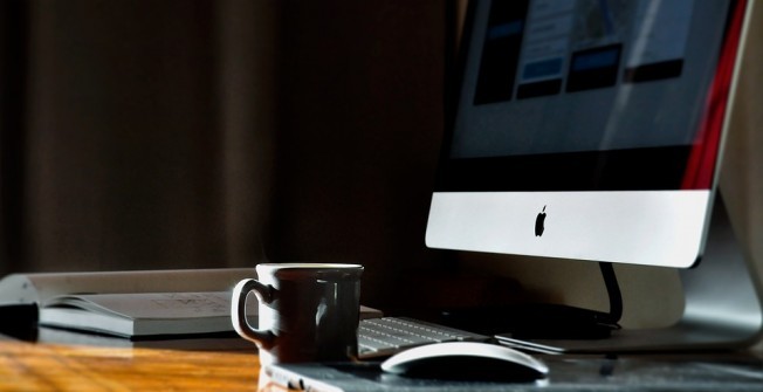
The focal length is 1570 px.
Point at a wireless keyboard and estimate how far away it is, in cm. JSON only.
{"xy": [405, 336], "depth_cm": 144.7}
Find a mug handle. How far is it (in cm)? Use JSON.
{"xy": [241, 311], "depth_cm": 132.4}
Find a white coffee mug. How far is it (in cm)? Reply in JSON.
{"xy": [302, 311], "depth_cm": 132.9}
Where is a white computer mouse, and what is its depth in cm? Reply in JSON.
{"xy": [466, 363], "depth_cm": 119.9}
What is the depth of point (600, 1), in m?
1.57
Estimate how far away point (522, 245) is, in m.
1.60
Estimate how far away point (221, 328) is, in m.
1.64
